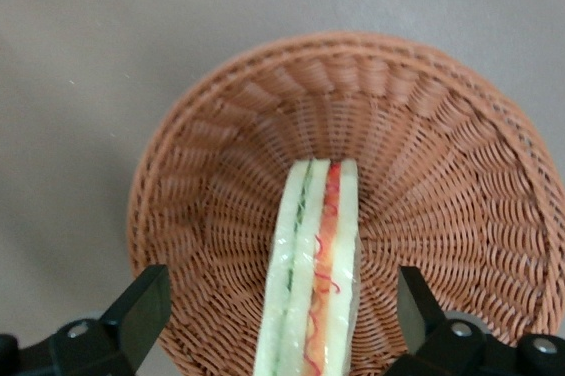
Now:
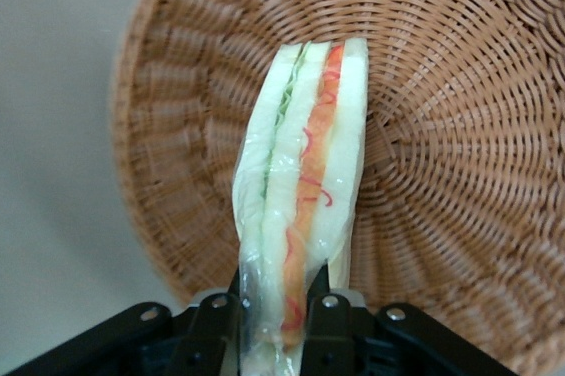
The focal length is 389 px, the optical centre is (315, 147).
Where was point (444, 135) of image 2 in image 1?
[402, 234]
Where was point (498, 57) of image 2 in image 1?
[441, 175]
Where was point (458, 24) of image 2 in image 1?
[411, 150]
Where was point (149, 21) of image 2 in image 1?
[165, 149]
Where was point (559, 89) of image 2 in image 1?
[485, 197]
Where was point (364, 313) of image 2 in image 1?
on the gripper
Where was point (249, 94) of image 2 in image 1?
[243, 195]
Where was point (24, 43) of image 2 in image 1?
[32, 142]
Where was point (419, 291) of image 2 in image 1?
[385, 351]
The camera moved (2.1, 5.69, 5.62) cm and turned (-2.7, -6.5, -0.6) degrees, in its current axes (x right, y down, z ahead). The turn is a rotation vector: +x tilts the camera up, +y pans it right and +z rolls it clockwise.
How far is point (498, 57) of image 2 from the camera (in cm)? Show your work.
Same point in image 1: (441, 175)
Lens distortion: small
Without the rotation = (441, 175) rotated by (2.7, 6.5, 0.6) degrees = (491, 159)
Shift in y = 159 - 57 = 102 px
Pixels from centre = 159 - 147 = 12 px
Depth = (focal length · move down - pixels from centre · move ahead) / shift = (389 · 5.69 - 12 · 5.62) / 102 = (2213.41 - 67.44) / 102 = 2145.97 / 102 = 21.0 cm
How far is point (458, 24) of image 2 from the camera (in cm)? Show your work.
Same point in image 1: (411, 150)
Lens distortion: small
Without the rotation = (411, 150) rotated by (2.7, 6.5, 0.6) degrees = (460, 133)
Shift in y = 133 - 24 = 109 px
Pixels from centre = 133 - 147 = -14 px
Depth = (focal length · move down - pixels from centre · move ahead) / shift = (389 · 5.69 - (-14) · 5.62) / 109 = (2213.41 - (-78.68)) / 109 = 2292.09 / 109 = 21.0 cm
